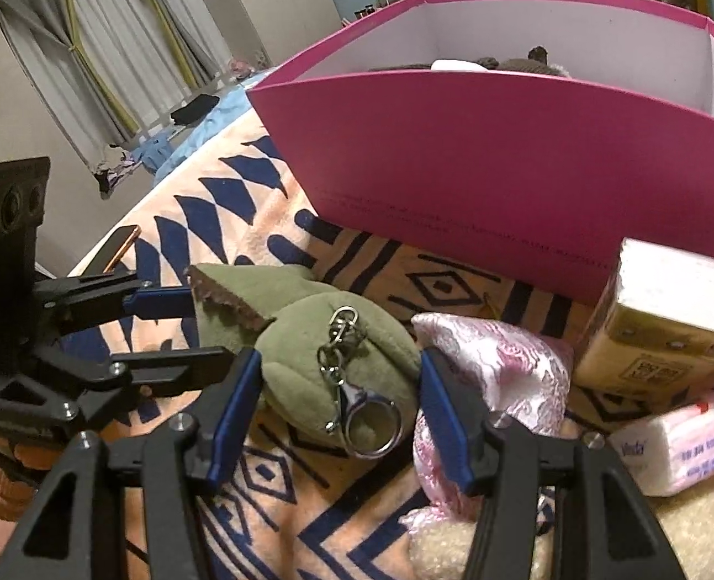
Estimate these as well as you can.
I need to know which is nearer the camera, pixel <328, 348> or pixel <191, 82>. pixel <328, 348>
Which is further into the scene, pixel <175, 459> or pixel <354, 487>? pixel <354, 487>
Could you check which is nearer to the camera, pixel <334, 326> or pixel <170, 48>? pixel <334, 326>
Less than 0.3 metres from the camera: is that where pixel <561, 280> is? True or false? true
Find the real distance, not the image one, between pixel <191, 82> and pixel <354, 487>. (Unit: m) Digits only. 2.391
